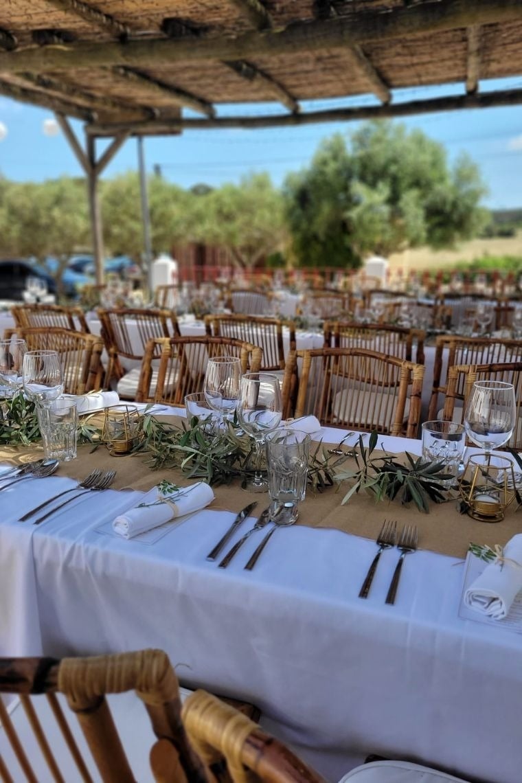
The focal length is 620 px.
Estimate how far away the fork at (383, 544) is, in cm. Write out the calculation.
Opposite edges: (392, 521), (365, 599)
Actual span ≈ 15.3 cm
Apparent span = sqrt((392 - 365)^2 + (599 - 521)^2) = 83 px
Depth = focal length * actual span / apparent span = 620 * 15.3 / 83 = 114.3 cm
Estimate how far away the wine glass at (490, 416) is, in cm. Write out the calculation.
Opposite edges: (490, 380), (490, 452)
Actual span ≈ 16.8 cm
Apparent span = 452 - 380 = 72 px
Depth = focal length * actual span / apparent span = 620 * 16.8 / 72 = 144.7 cm
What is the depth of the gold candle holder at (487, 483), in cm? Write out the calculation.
Opposite edges: (488, 452), (488, 522)
Actual span ≈ 14.9 cm
Apparent span = 522 - 452 = 70 px
Depth = focal length * actual span / apparent span = 620 * 14.9 / 70 = 132.0 cm
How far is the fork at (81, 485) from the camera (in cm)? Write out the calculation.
Opposite edges: (21, 522), (102, 472)
Actual span ≈ 21.4 cm
Apparent span = sqrt((102 - 21)^2 + (522 - 472)^2) = 95 px
Depth = focal length * actual span / apparent span = 620 * 21.4 / 95 = 139.7 cm
